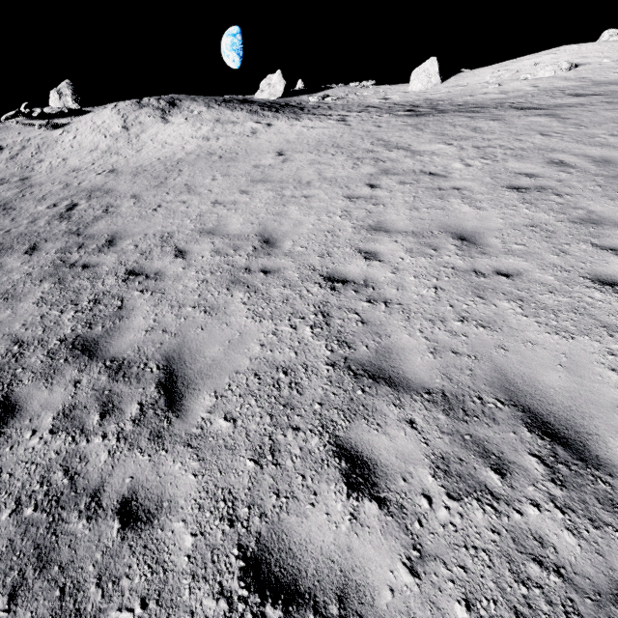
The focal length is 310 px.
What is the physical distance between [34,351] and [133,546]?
3.54 m

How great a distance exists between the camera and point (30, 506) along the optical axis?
2797 mm

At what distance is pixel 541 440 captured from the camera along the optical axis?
9.60 ft

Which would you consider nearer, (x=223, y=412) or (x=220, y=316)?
(x=223, y=412)

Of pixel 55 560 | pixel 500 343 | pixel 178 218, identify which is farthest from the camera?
pixel 178 218

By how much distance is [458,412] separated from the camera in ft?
10.6

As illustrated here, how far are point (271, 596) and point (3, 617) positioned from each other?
192 centimetres

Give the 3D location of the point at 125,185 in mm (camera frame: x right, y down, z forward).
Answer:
(-7279, -4872, 12227)

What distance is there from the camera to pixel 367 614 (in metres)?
2.08

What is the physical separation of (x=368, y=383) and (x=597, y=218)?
6199 mm

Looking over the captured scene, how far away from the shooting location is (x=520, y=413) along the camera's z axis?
3158 mm

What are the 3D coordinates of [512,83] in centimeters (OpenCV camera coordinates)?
(1410, -1564, 2144)

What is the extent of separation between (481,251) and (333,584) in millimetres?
5507

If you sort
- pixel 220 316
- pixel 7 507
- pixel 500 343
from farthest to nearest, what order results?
pixel 220 316
pixel 500 343
pixel 7 507

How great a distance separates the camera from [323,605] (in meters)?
2.13

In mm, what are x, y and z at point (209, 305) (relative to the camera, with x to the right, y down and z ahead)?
(-1669, -56, 5160)

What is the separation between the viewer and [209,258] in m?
6.58

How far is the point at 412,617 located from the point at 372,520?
59 cm

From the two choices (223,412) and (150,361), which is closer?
(223,412)

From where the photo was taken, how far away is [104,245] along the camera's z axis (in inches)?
299

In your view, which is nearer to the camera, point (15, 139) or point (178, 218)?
point (178, 218)

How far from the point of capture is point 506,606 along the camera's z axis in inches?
81.1

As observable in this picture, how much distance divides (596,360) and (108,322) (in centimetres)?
674
